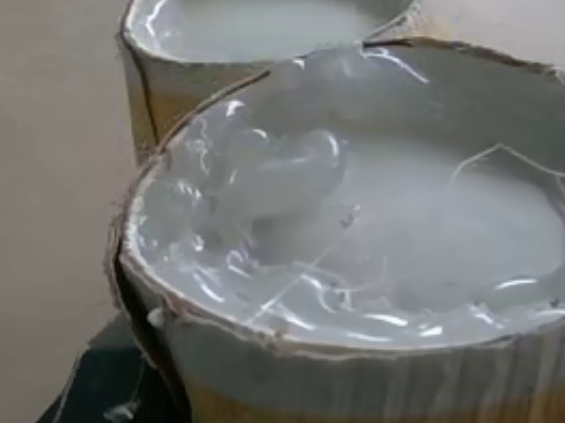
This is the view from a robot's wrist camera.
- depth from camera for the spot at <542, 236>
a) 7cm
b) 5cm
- a
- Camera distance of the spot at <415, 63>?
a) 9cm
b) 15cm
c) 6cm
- a
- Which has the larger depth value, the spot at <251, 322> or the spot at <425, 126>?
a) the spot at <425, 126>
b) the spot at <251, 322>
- a
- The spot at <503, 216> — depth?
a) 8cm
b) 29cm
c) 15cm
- a
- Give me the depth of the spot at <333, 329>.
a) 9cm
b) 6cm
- b
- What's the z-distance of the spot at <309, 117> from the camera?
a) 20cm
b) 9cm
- b
